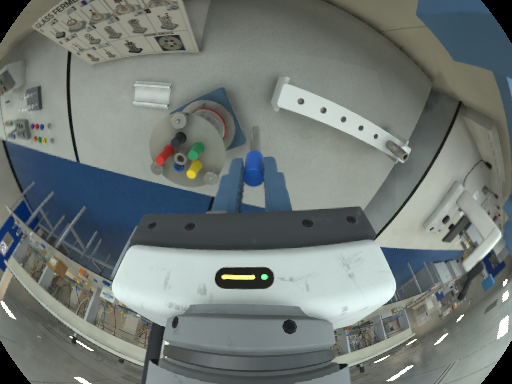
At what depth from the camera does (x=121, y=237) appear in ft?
7.263

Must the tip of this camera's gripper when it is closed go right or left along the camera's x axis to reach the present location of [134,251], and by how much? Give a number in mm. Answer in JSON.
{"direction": "left", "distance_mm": 49}

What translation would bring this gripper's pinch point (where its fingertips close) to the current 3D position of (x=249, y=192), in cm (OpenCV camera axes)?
(-2.1, 2.5, 46.9)

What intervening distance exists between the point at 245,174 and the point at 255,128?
0.433ft

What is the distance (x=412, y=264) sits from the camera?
2.969 m

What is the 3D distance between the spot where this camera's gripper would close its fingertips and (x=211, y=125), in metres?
0.170

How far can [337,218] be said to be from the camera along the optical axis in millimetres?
72

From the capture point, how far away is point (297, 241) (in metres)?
0.064

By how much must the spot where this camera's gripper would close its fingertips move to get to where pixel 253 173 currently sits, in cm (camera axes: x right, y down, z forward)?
(0.0, 0.8, -1.6)

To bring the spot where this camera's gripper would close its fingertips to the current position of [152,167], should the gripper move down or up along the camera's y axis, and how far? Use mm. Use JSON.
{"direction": "up", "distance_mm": 26}

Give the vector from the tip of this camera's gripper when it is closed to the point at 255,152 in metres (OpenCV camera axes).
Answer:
(0.002, -0.015, 0.009)

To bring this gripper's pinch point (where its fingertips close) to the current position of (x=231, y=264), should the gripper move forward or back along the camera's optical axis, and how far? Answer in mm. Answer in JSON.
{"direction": "back", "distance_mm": 105}

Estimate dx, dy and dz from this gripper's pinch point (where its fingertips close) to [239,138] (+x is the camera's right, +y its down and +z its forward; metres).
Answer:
(-0.042, -0.121, 0.302)

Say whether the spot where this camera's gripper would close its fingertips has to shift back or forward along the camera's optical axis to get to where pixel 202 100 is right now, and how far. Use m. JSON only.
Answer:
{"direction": "forward", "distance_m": 0.227}

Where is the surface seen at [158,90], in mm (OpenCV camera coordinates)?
(-283, -294, 405)

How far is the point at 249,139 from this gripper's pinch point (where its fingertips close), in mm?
374

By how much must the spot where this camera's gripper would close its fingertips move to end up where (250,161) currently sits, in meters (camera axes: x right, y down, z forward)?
(-0.003, -0.004, -0.007)

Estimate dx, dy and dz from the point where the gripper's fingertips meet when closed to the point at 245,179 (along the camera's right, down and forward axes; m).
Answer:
(-0.007, 0.013, -0.013)
